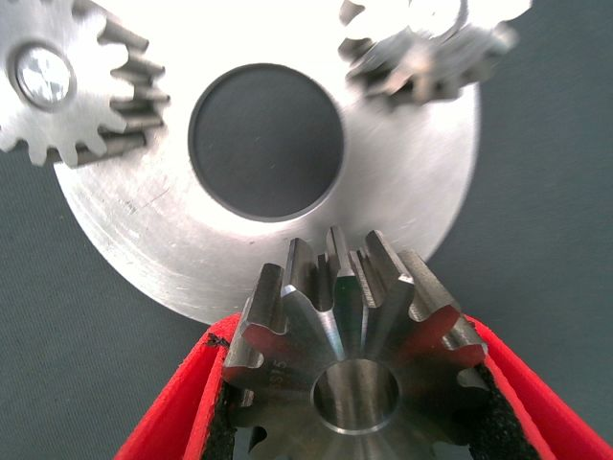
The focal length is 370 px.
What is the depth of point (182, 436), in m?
0.06
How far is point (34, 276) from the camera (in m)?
0.14
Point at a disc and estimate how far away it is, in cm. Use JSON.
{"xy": [167, 224], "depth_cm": 12.6}
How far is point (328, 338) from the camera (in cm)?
6.7
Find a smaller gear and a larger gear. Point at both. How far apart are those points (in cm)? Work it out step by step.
Smaller gear: pixel (414, 50), depth ≈ 8.7 cm
Larger gear: pixel (354, 355), depth ≈ 6.7 cm
Difference across the image ≈ 6.8 cm
Depth difference = 8.7 - 6.7 = 2.0 cm
Straight-line distance = √(difference across the image² + depth difference²) = √(6.8² + 2.0²) = 7.1 cm
